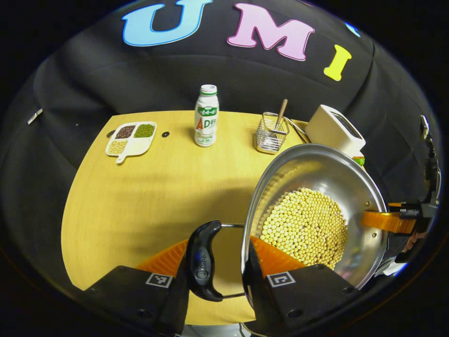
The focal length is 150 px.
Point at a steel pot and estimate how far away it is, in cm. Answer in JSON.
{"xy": [316, 172], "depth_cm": 20.0}
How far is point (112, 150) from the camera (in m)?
0.38
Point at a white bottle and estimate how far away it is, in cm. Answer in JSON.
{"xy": [205, 117], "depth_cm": 34.5}
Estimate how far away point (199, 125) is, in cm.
37.4
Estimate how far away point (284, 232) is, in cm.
16.9
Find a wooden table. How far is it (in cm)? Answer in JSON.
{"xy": [143, 196], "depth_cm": 32.3}
